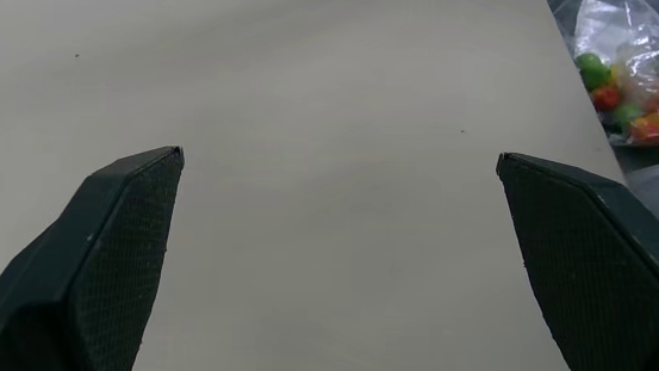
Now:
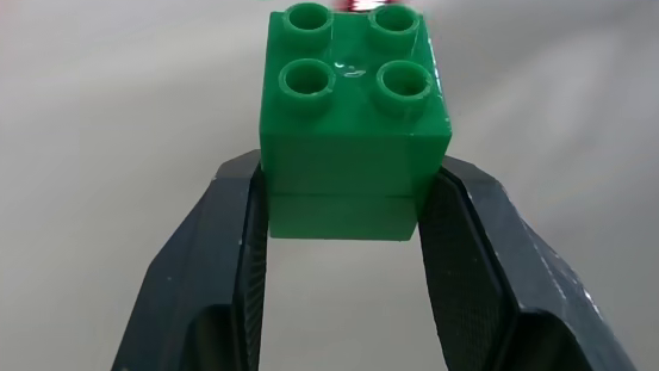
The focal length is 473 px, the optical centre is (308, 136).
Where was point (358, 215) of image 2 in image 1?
moved
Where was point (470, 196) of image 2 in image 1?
on the gripper
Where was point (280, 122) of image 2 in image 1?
moved
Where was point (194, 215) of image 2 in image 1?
on the gripper
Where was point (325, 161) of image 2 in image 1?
moved
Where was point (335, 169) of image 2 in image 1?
moved
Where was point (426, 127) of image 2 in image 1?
moved
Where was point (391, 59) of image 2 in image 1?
moved
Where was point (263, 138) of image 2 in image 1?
moved
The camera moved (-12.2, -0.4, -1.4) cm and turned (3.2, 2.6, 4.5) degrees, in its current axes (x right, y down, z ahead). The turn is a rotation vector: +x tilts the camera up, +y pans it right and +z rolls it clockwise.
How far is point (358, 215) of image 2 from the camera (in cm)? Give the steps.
In image 1: it moved, so can't triangulate
Depth ≈ 9.7 cm
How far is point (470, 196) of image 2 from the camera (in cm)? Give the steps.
In image 1: it moves with the camera, so can't triangulate
Depth ≈ 7.8 cm
